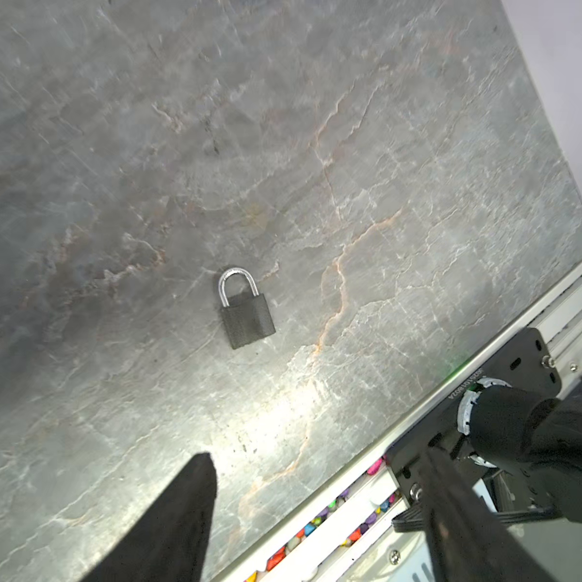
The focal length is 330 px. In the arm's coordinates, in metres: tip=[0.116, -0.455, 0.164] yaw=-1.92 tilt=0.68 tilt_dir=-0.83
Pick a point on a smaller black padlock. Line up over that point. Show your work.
Smaller black padlock: pixel (249, 322)
Going straight down, the gripper lands at: (235, 390)
Gap right in the picture ≈ 0.007 m
Gap up in the picture ≈ 0.045 m
Picture right, in the arm's axes = (cos(yaw), sin(yaw)) = (cos(-1.92), sin(-1.92)) = (-0.342, -0.940)
Picture up, in the arm's axes = (-sin(yaw), cos(yaw)) = (0.940, -0.342)
Move = gap right · picture right + gap up · picture up = 0.007 · (-0.342, -0.940) + 0.045 · (0.940, -0.342) = (0.040, -0.022) m
Target = tip + move = (0.116, -0.455) + (0.040, -0.022) = (0.156, -0.477) m
Length of the move = √(0.040² + (-0.022)²) = 0.046 m
Lined up to begin with (within 0.02 m)? 0.046 ≥ 0.02, so no
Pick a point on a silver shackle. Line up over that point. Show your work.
Silver shackle: pixel (235, 269)
Going straight down, the gripper lands at: (235, 390)
Gap right in the picture ≈ -0.002 m
Gap up in the picture ≈ 0.080 m
Picture right, in the arm's axes = (cos(yaw), sin(yaw)) = (cos(-1.92), sin(-1.92)) = (-0.342, -0.940)
Picture up, in the arm's axes = (-sin(yaw), cos(yaw)) = (0.940, -0.342)
Move = gap right · picture right + gap up · picture up = -0.002 · (-0.342, -0.940) + 0.080 · (0.940, -0.342) = (0.076, -0.025) m
Target = tip + move = (0.116, -0.455) + (0.076, -0.025) = (0.192, -0.480) m
Length of the move = √(0.076² + (-0.025)²) = 0.080 m
Lined up to begin with (within 0.02 m)? 0.080 ≥ 0.02, so no
